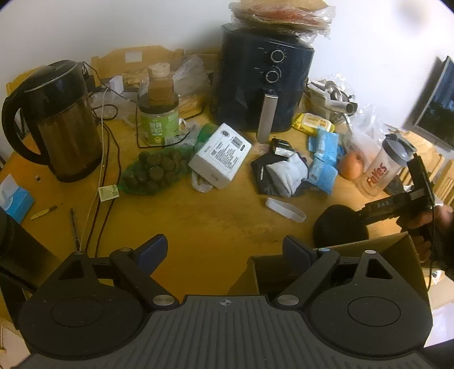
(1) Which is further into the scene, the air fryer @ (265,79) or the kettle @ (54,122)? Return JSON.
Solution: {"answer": "air fryer"}
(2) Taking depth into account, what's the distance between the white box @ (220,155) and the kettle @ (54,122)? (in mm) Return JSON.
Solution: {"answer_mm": 341}
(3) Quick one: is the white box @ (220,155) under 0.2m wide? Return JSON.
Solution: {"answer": true}
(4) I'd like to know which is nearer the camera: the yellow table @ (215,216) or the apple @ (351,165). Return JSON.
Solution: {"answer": "yellow table"}
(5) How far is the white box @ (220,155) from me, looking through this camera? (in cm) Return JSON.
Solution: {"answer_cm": 40.8}
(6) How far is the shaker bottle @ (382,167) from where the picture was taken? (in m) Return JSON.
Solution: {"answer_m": 0.402}
